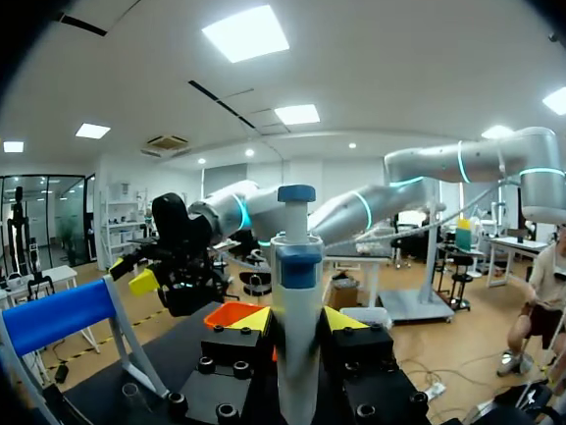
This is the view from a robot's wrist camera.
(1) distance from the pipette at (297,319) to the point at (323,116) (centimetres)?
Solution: It's about 345.4 centimetres.
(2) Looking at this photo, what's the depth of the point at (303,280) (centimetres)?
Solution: Around 10.0 centimetres.
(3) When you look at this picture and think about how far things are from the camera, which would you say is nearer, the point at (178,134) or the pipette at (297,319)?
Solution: Going with the pipette at (297,319).
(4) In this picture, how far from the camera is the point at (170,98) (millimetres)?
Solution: Close to 2085 millimetres.
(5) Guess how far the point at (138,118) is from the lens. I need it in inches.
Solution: About 91.6 inches from the camera.
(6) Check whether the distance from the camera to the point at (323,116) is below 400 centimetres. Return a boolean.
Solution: True
